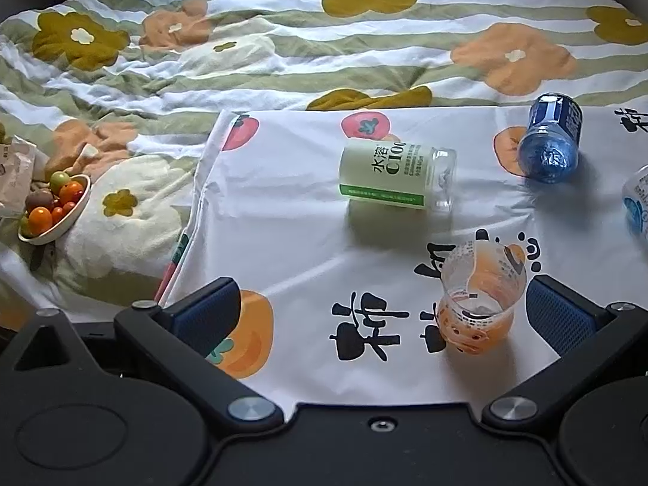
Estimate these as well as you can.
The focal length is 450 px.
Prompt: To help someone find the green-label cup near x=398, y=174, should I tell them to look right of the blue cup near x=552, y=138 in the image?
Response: no

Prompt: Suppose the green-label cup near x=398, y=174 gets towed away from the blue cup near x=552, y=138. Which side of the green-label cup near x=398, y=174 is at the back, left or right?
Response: right

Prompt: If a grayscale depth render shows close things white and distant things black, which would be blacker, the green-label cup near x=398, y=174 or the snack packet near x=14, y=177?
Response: the snack packet

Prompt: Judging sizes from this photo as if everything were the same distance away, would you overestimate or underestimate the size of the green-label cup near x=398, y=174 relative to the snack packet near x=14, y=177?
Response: overestimate

